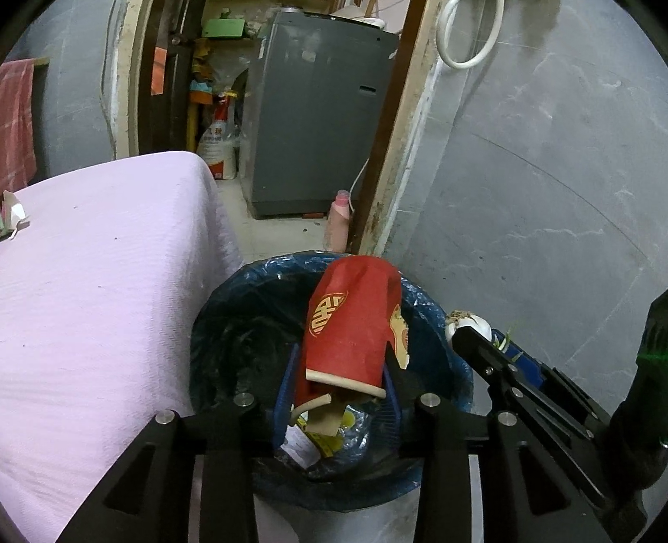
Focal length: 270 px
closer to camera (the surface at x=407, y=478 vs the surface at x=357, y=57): the surface at x=407, y=478
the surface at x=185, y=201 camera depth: 15.5 cm
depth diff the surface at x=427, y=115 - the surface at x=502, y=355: 47.2 cm
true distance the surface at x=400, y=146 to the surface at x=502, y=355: 67.2 cm
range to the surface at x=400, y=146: 65.7 cm
